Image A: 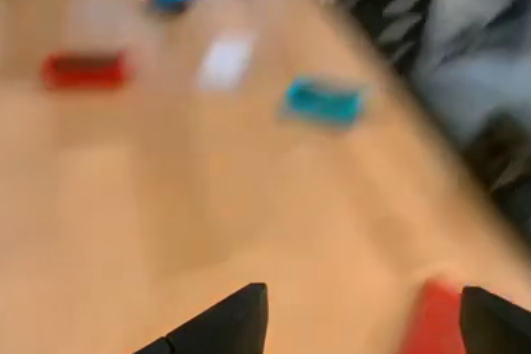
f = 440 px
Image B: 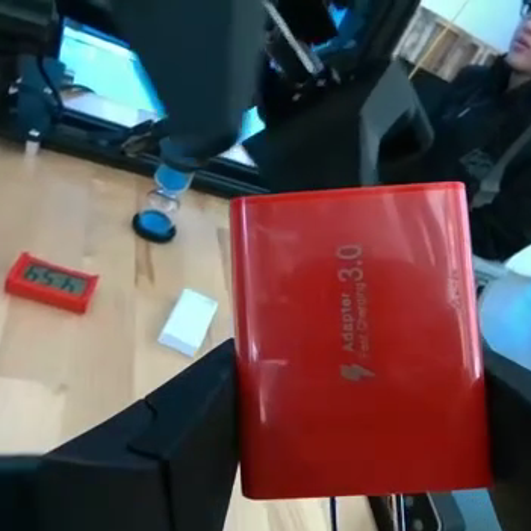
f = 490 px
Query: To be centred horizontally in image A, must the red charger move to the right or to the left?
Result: Right
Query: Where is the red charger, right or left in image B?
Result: Right
